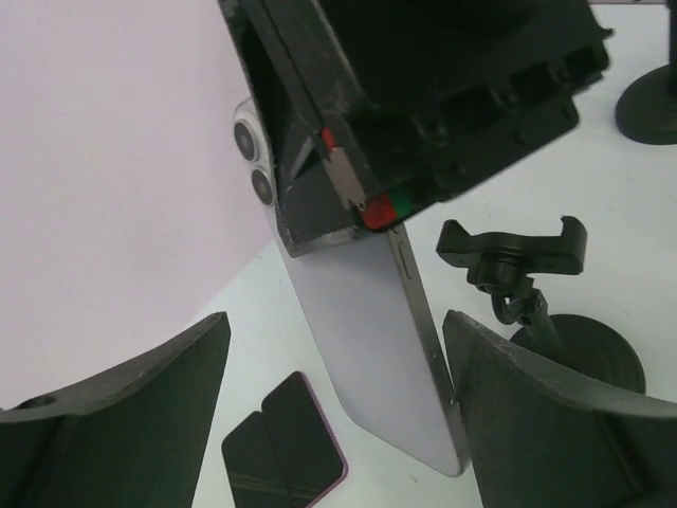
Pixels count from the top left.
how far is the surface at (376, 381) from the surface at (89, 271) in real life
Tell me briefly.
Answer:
distance from the surface at (89, 271) to the surface at (376, 381) is roughly 606mm
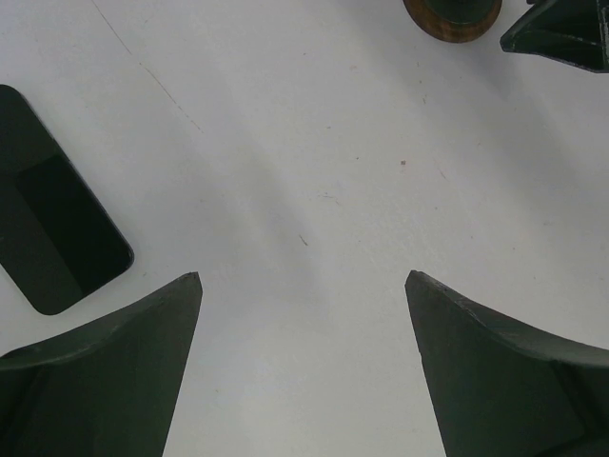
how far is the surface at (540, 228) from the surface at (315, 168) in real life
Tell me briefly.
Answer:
distance from the surface at (315, 168) to the surface at (540, 228) is roughly 209mm
